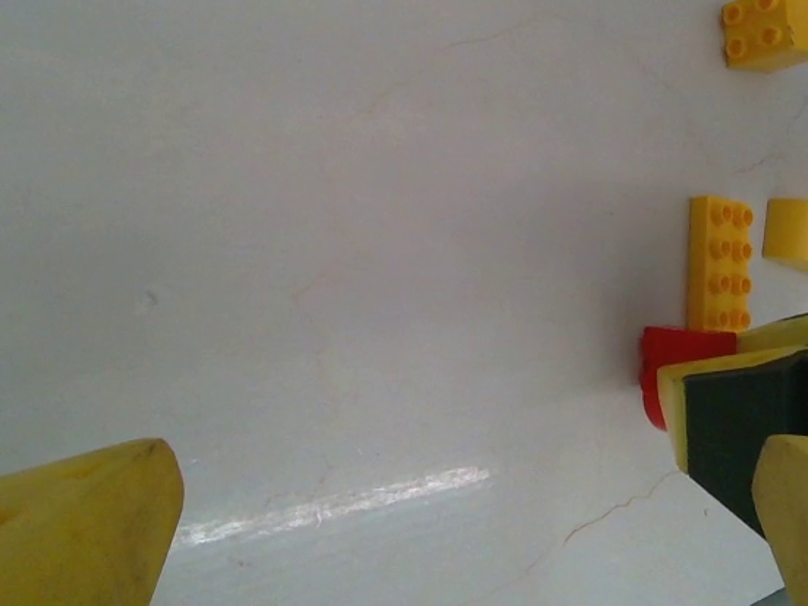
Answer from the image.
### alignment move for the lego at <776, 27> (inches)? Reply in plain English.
It needs 5.6 inches to the right and 2.0 inches up.

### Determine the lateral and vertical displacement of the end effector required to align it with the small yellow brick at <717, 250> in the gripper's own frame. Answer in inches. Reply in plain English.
The in-plane displacement from the gripper axis to the small yellow brick at <717, 250> amounts to 4.5 inches to the right and 1.5 inches down.

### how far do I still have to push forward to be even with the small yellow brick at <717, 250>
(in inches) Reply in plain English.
6.5 inches from the fingertips.

